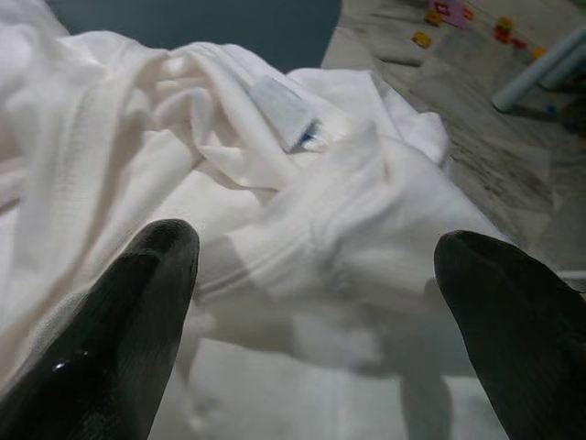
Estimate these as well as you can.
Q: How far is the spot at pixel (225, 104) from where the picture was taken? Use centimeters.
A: 14.4 cm.
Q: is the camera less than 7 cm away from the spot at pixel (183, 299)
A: No.
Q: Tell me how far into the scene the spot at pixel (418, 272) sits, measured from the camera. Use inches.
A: 4.4 in.
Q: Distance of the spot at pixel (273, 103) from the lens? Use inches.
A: 5.9 in.
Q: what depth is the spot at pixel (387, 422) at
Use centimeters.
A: 12.0 cm.
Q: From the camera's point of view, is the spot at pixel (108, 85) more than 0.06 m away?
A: Yes.
